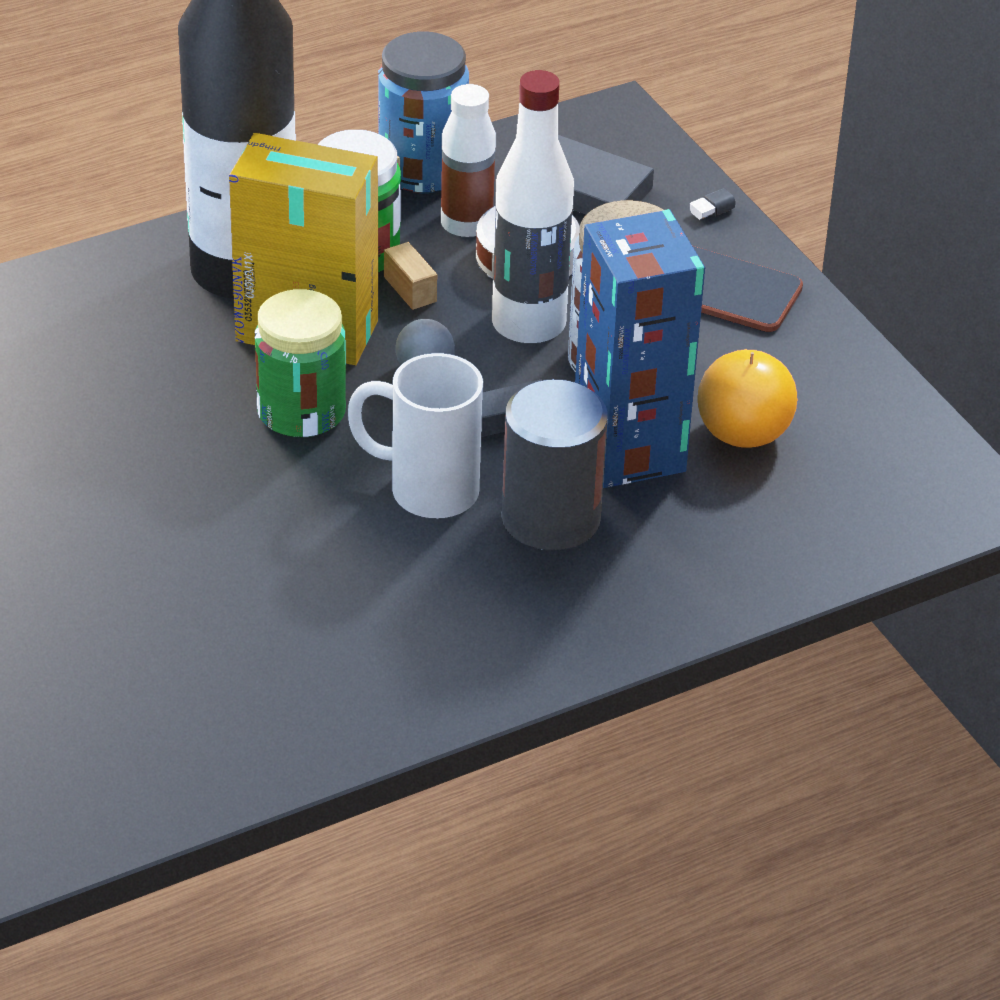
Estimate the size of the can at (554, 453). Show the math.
Physical size ~ 12.6 cm
Edge pixels: (551, 550), (557, 380)
Size in the image = sqrt((557 - 551)**2 + (550 - 380)**2) = 170 px
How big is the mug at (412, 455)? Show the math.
Physical size ~ 11.7 cm
Edge pixels: (411, 512), (416, 357)
Size in the image = sqrt((416 - 411)**2 + (512 - 357)**2) = 155 px
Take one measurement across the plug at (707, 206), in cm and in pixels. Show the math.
Physical size ~ 3.9 cm
Edge pixels: (692, 213), (733, 196)
Size in the image = sqrt((733 - 692)**2 + (213 - 196)**2) = 44 px
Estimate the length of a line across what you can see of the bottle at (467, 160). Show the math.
Physical size ~ 4.3 cm
Edge pixels: (442, 160), (494, 161)
Size in the image = sqrt((494 - 442)**2 + (161 - 160)**2) = 52 px
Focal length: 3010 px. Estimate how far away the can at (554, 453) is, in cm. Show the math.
Depth = focal length * physical size / size in the image = 3010 * 12.6 / 170 = 223.1 cm
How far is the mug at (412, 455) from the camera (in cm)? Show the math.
Depth = focal length * physical size / size in the image = 3010 * 11.7 / 155 = 227.2 cm
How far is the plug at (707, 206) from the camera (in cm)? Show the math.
Depth = focal length * physical size / size in the image = 3010 * 3.9 / 44 = 266.8 cm
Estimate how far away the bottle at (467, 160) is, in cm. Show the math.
Depth = focal length * physical size / size in the image = 3010 * 4.3 / 52 = 248.9 cm
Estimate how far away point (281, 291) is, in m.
2.347
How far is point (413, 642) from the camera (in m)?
2.152
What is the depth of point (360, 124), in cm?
374.1
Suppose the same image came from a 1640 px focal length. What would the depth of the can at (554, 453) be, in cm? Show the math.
Depth = focal length * physical size / size in the image = 1640 * 12.6 / 170 = 121.6 cm
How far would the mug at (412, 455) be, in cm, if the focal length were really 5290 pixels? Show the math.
Depth = focal length * physical size / size in the image = 5290 * 11.7 / 155 = 399.3 cm
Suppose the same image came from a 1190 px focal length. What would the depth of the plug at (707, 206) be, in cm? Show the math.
Depth = focal length * physical size / size in the image = 1190 * 3.9 / 44 = 105.5 cm
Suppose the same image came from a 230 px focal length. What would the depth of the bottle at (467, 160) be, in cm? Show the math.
Depth = focal length * physical size / size in the image = 230 * 4.3 / 52 = 19.0 cm
